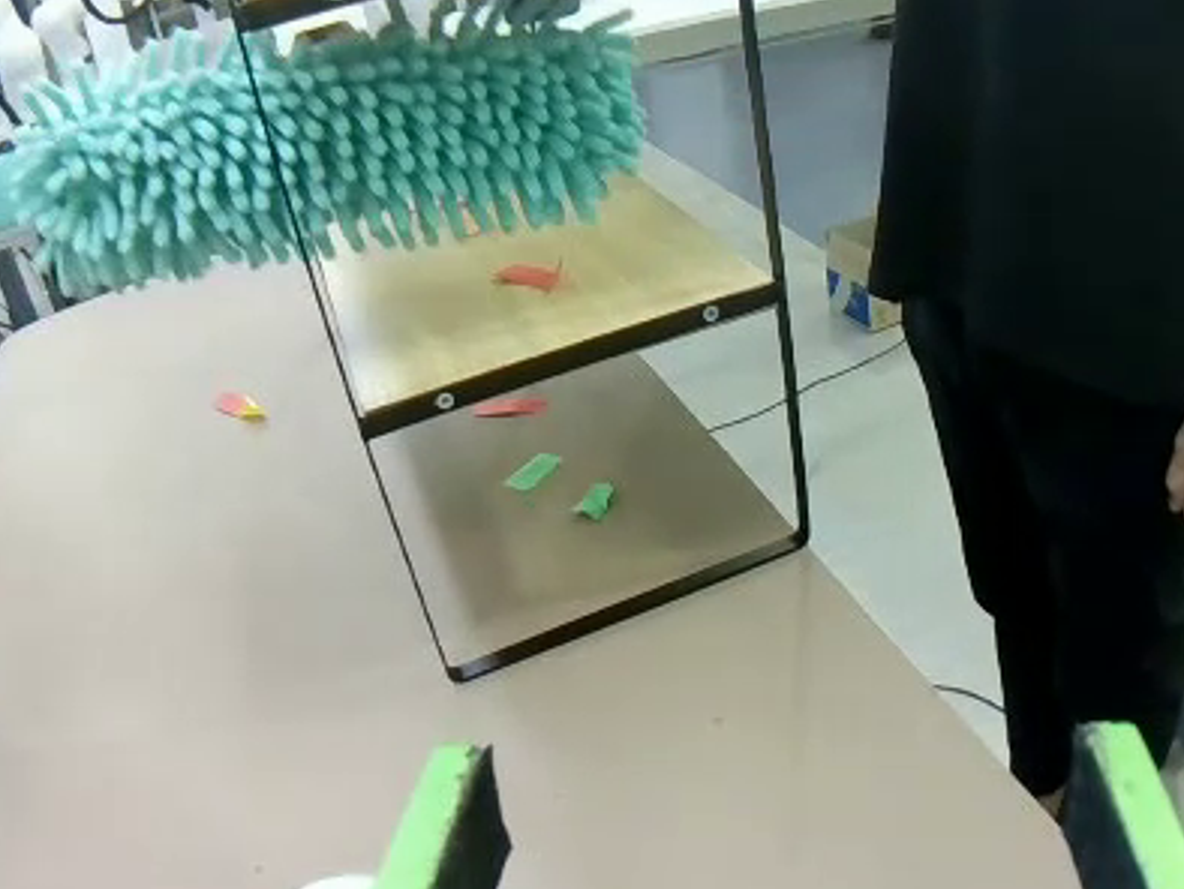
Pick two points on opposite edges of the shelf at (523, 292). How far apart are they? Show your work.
Actual size ≈ 20.1 cm
Edge pixels: (342, 353), (707, 232)
Size in pixels = √((707 - 342)² + (353 - 232)²) = 385 px
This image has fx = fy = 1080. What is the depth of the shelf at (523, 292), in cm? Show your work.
Distance = focal length · actual size / size in pixels = 1080 · 20.1 / 385 = 56.4 cm
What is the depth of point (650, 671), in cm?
52.7
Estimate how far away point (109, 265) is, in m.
0.418
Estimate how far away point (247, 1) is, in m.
0.380
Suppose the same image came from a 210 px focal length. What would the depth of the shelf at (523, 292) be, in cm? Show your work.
Distance = focal length · actual size / size in pixels = 210 · 20.1 / 385 = 11.0 cm
